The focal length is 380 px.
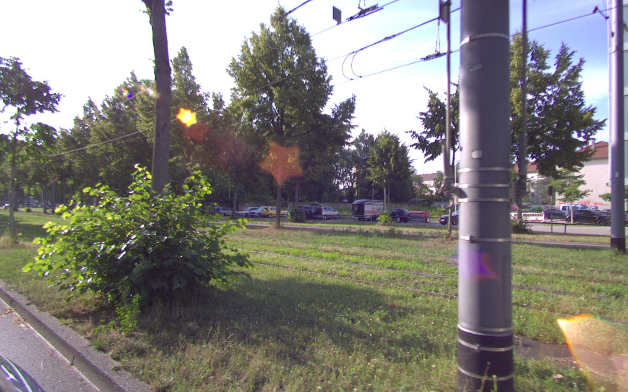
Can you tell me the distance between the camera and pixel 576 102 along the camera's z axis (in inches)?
774

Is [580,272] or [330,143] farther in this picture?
[330,143]

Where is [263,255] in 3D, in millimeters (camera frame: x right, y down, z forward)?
(-1425, 1640, 10742)

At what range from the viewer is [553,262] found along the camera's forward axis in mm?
9155

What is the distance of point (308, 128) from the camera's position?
21704mm

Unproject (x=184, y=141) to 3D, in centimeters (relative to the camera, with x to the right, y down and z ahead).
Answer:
(-845, -347, 2511)

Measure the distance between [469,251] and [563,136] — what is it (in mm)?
12981

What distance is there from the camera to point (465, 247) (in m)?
12.5

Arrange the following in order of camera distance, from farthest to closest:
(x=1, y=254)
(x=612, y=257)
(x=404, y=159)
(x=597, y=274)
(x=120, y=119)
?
1. (x=120, y=119)
2. (x=404, y=159)
3. (x=1, y=254)
4. (x=612, y=257)
5. (x=597, y=274)

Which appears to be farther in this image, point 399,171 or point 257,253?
point 399,171

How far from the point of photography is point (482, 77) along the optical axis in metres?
2.34

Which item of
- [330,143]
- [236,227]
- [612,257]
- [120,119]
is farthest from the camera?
[120,119]

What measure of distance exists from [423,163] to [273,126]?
1091 centimetres

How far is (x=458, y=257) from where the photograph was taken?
10416 mm

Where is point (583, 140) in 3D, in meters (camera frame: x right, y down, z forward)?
(15.51, -3.09, 21.28)

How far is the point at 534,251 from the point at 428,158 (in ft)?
15.6

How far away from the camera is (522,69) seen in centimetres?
227

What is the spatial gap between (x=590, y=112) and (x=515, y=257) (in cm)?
1367

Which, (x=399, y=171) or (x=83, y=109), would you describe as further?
(x=83, y=109)

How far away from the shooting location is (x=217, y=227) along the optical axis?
5419 millimetres

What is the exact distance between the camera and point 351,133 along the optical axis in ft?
71.1

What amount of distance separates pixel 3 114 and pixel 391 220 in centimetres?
2237

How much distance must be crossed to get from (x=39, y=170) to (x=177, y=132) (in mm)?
39513
